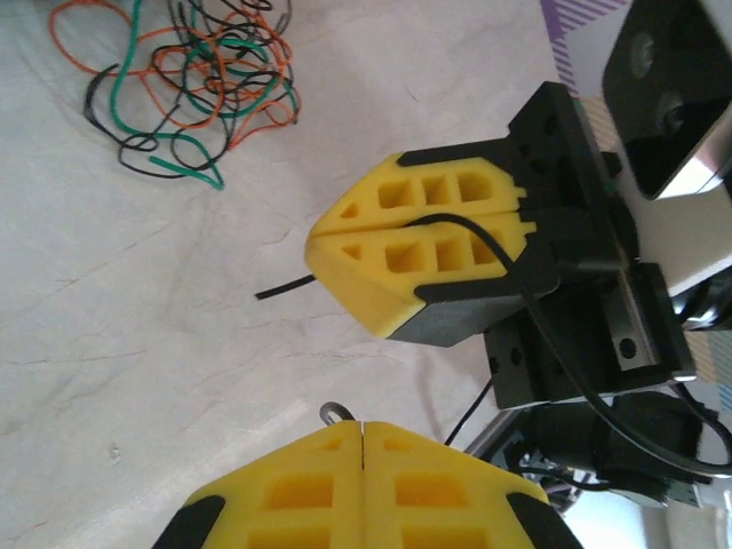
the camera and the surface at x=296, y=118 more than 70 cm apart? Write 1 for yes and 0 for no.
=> 0
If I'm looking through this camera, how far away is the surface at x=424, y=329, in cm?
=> About 14.2 cm.
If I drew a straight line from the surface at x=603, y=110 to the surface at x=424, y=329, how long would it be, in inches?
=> That's roughly 23.7 in.
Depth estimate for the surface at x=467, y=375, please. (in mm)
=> I'd estimate 407 mm.
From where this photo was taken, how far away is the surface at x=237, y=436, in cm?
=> Its depth is about 27.0 cm.
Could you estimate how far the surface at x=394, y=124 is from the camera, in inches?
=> It's 14.5 in away.
